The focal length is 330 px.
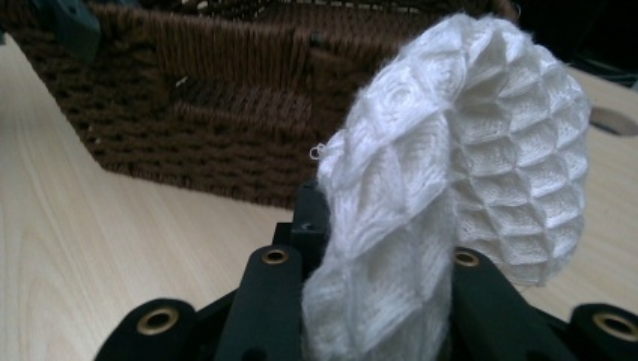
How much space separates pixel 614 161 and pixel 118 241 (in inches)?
15.19

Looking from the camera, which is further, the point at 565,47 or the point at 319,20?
the point at 565,47

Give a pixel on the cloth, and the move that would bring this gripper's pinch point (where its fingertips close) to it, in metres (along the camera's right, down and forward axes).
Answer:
(468, 151), offset (0.032, -0.014, -0.024)

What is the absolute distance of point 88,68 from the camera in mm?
180

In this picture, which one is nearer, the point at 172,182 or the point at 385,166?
the point at 385,166

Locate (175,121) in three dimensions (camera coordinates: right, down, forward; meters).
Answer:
(-0.085, -0.035, 0.193)

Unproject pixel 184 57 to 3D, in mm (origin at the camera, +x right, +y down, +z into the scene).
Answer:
(-65, -59, 158)

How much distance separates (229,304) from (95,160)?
0.741ft

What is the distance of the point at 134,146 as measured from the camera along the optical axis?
0.221 metres

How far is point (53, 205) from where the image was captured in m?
0.225

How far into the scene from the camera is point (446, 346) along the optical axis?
6.4cm

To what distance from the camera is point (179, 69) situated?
16.3 cm

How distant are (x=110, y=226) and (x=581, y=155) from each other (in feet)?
0.806

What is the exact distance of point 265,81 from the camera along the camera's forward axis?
0.515 ft

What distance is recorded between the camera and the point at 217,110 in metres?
0.185

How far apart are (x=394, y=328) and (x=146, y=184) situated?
0.231m

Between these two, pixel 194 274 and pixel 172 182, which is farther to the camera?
pixel 172 182

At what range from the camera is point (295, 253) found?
0.262 ft
